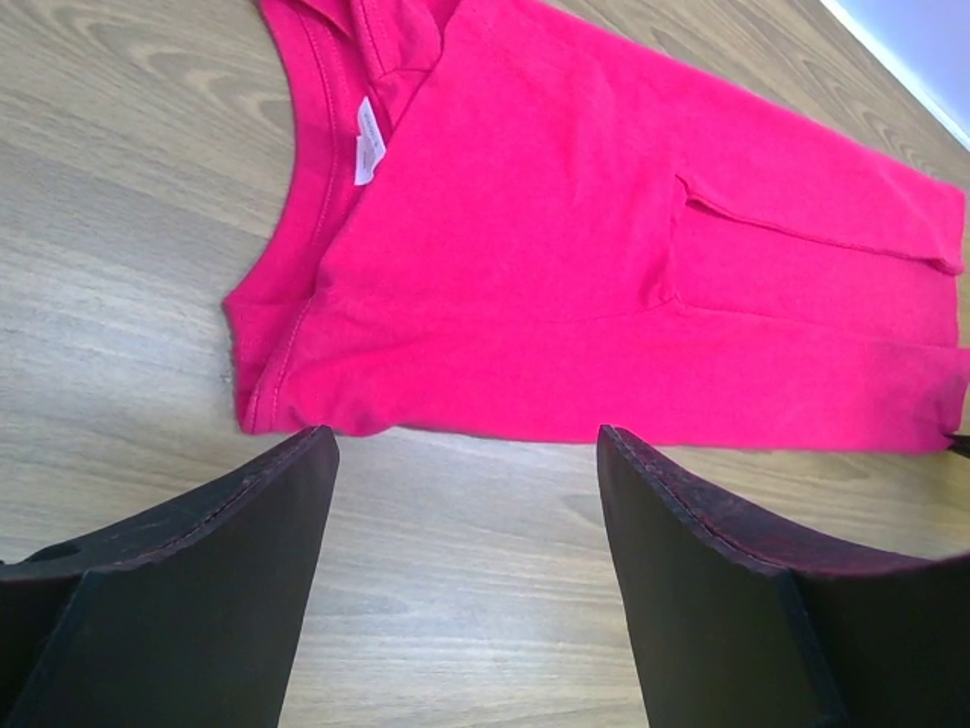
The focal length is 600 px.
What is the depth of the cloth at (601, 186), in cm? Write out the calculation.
Physical span: about 25.0 cm
Edge pixels: (594, 439), (606, 32)
Apparent span = sqrt((606 - 594)^2 + (439 - 32)^2) = 407 px
Distance = focal length * physical span / apparent span = 600 * 25.0 / 407 = 36.9 cm
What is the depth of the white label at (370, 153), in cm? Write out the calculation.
Physical span: about 3.3 cm
Edge pixels: (369, 183), (372, 112)
Apparent span = sqrt((372 - 369)^2 + (183 - 112)^2) = 71 px
Distance = focal length * physical span / apparent span = 600 * 3.3 / 71 = 27.9 cm
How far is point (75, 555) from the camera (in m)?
0.072
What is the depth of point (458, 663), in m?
0.303
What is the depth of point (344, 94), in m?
0.281
